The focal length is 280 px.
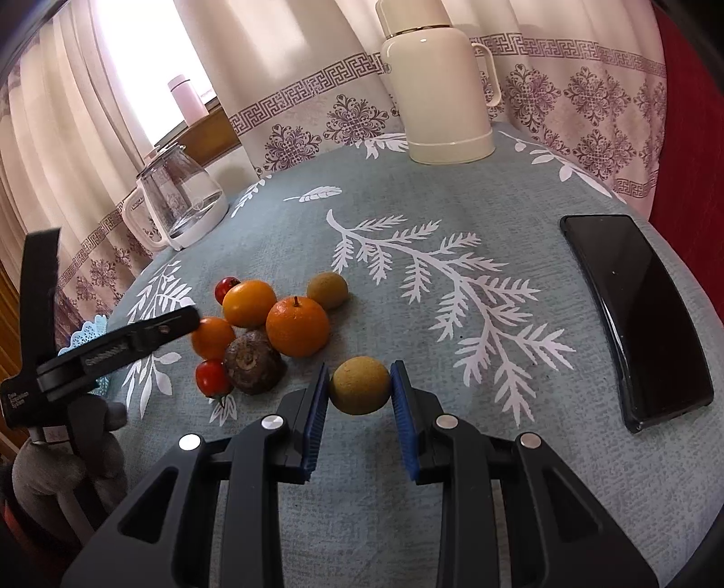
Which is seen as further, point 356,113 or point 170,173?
point 356,113

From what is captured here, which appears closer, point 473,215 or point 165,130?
point 473,215

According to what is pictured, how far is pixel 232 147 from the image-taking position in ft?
1.868

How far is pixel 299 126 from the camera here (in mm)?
520

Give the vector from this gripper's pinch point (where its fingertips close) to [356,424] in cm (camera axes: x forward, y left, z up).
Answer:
(0.5, 0.3, -2.9)

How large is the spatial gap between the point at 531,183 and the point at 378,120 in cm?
38.8

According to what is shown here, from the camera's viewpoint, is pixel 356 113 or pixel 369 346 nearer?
pixel 369 346

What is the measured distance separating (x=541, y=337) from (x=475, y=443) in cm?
9.5

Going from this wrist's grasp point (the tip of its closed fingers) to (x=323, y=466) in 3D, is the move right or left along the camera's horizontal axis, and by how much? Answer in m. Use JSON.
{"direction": "left", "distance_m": 0.020}

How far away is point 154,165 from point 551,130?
2.879 ft

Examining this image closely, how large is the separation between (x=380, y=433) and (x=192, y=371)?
0.582ft

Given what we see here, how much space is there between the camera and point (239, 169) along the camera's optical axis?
2.018 ft

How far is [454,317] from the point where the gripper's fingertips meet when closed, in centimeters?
6.7

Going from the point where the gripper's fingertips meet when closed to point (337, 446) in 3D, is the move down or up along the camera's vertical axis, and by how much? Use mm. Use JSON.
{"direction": "down", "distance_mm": 40}

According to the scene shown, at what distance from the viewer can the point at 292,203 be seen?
0.373 m

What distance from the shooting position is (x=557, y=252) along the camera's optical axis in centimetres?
16.2

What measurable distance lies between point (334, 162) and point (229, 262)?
25.7 centimetres

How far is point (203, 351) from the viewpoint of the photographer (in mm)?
178

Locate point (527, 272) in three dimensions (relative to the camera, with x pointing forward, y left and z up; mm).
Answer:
(162, -112, 18)

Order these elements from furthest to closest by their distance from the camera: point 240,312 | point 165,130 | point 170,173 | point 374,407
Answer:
point 165,130 → point 170,173 → point 240,312 → point 374,407

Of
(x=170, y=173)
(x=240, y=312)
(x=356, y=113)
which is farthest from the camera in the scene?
(x=356, y=113)

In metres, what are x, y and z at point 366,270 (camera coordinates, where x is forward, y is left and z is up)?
(0.215, -0.005, 0.021)

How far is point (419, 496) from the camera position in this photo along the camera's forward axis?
0.098 metres

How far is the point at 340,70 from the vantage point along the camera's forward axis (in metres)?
0.418

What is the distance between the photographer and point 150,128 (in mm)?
584

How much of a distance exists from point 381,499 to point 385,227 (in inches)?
8.41

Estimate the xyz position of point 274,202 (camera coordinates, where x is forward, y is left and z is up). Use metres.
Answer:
(0.407, 0.134, 0.151)
